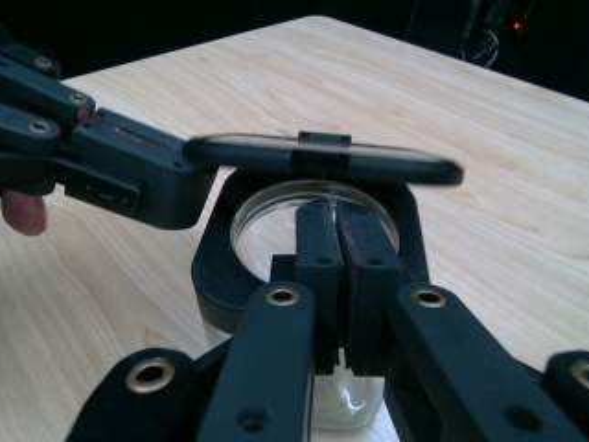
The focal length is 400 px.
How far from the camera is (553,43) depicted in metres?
1.419

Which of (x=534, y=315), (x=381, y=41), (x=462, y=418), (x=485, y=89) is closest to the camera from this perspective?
(x=462, y=418)

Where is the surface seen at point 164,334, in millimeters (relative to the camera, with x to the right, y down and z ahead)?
(-64, 56, 197)

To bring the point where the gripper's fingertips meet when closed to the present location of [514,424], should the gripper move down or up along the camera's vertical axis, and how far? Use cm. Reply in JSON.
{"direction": "down", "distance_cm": 1.7}

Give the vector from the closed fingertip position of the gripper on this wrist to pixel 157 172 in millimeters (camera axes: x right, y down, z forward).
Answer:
(-50, -21, 4)

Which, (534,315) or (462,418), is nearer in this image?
(462,418)

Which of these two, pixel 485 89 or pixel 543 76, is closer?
pixel 485 89

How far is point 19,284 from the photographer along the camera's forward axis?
0.218m

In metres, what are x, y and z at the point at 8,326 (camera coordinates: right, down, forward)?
(-0.141, 0.052, 0.198)

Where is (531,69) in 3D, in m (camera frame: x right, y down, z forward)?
(0.922, -0.592, 1.537)

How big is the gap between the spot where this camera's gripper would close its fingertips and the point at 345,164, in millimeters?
23

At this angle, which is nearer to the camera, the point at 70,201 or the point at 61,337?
the point at 61,337

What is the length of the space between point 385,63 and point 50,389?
44.3 centimetres

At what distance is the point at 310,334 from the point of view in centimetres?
6.2

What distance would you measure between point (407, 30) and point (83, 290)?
4.606ft

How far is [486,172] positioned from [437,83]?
6.46 inches

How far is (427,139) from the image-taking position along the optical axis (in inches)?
13.47

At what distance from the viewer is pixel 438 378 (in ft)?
0.176

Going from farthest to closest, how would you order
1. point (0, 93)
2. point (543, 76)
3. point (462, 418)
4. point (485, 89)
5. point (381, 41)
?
1. point (543, 76)
2. point (381, 41)
3. point (485, 89)
4. point (0, 93)
5. point (462, 418)

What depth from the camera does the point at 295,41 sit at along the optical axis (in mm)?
514

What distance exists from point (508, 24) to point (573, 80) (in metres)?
0.411

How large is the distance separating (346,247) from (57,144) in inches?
3.27

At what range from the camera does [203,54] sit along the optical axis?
474 mm

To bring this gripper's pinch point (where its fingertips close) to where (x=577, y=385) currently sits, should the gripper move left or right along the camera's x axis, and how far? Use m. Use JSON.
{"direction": "right", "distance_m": 0.027}

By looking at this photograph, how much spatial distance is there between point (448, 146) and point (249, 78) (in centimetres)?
21.8

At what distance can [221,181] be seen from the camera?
0.289 meters

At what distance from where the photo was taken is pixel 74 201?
10.61 inches
